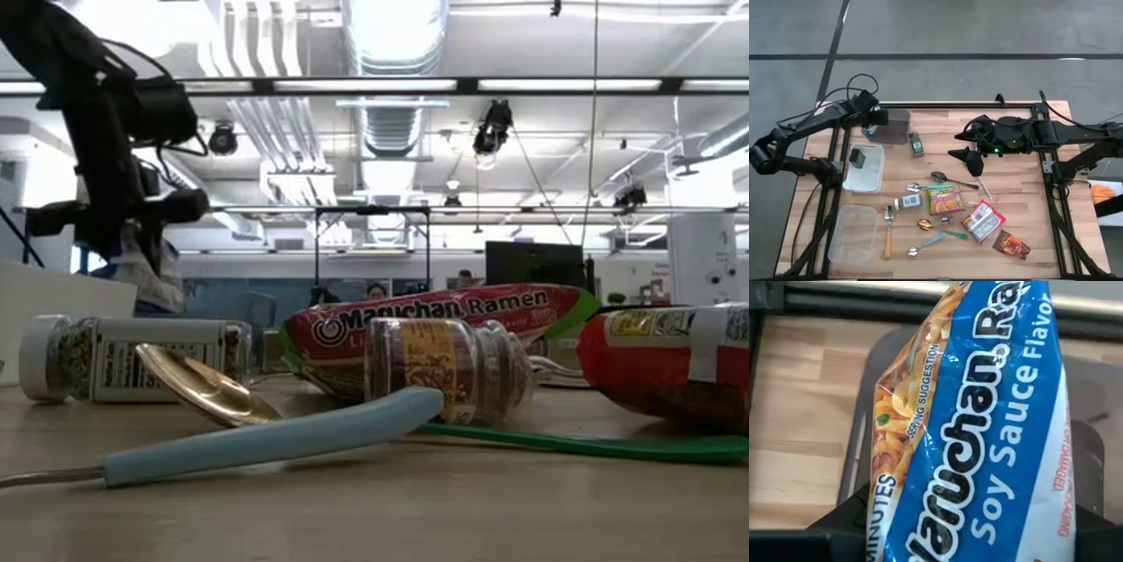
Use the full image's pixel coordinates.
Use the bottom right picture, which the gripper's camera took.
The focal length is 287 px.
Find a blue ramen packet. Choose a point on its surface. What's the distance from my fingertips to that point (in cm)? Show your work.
Where the fingertips would meet: pixel (942, 468), depth ≈ 11.0 cm
Blue ramen packet: pixel (985, 425), depth ≈ 6.0 cm
Forward = object depth - fingertip depth = 6.0 - 11.0 = -5.0 cm
Right of the fingertips ≈ 0.4 cm
Down from the fingertips ≈ -1.8 cm
Distance = √(forward² + right² + down²) = √((-5.0)² + 0.4² + (-1.8)²) = 5.3 cm
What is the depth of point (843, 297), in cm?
21.8
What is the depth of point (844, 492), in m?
0.200
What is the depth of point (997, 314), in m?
0.067
